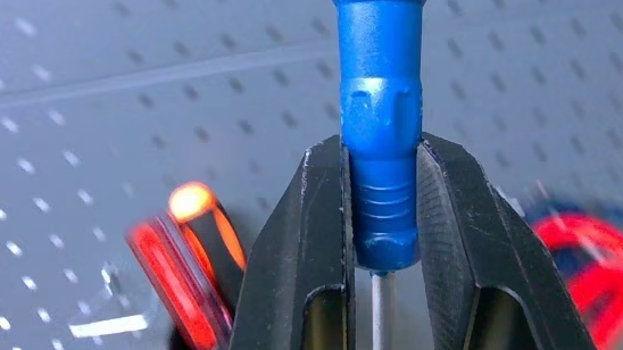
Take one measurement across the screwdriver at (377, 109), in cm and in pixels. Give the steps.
Physical size ≈ 1.7 cm
Endpoints: (342, 109), (421, 109)
Size in the image = 421 - 342 = 79 px
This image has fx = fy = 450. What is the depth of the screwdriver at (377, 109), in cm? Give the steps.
Distance = focal length * physical size / size in the image = 450 * 1.7 / 79 = 9.7 cm
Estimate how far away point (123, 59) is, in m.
0.248
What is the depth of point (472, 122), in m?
0.275
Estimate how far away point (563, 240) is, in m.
0.263
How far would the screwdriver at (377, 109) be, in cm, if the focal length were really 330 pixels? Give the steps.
Distance = focal length * physical size / size in the image = 330 * 1.7 / 79 = 7.1 cm
